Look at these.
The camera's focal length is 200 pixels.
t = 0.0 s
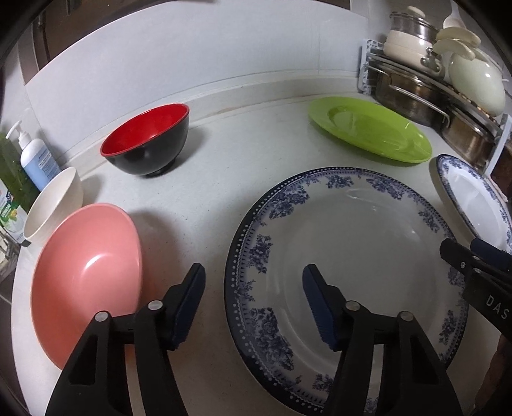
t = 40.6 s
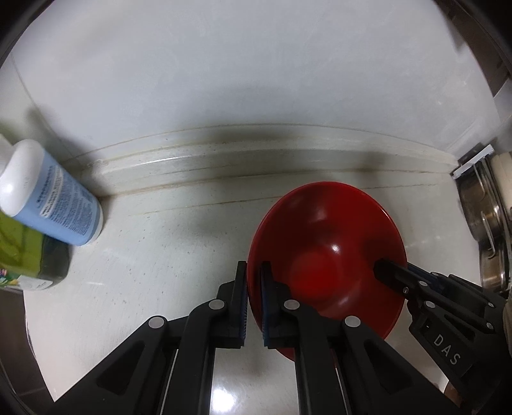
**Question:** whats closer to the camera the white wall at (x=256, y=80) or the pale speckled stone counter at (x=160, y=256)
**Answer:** the white wall

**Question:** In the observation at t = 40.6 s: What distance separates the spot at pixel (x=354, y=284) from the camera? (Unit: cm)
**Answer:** 14.2 cm

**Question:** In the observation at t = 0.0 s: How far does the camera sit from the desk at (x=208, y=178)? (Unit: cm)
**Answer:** 20.3 cm

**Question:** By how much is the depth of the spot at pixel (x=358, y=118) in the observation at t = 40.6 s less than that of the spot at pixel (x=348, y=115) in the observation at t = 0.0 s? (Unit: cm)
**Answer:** 12.2 cm

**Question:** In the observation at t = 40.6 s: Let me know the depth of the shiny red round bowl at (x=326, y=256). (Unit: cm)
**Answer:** 15.5 cm

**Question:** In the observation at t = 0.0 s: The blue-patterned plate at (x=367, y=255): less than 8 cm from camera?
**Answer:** nope

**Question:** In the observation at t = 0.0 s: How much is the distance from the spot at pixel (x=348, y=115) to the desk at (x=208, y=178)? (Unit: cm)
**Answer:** 26.5 cm

